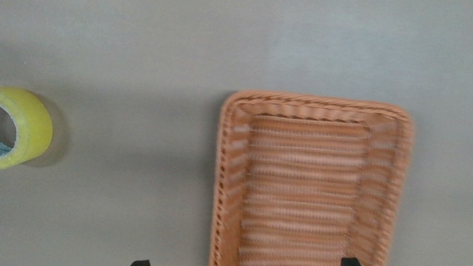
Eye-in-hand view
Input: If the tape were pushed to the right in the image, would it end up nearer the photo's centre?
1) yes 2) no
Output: 1
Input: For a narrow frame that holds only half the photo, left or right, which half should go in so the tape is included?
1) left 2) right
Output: 1
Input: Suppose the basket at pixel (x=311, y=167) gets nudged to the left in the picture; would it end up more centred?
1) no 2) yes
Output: 2
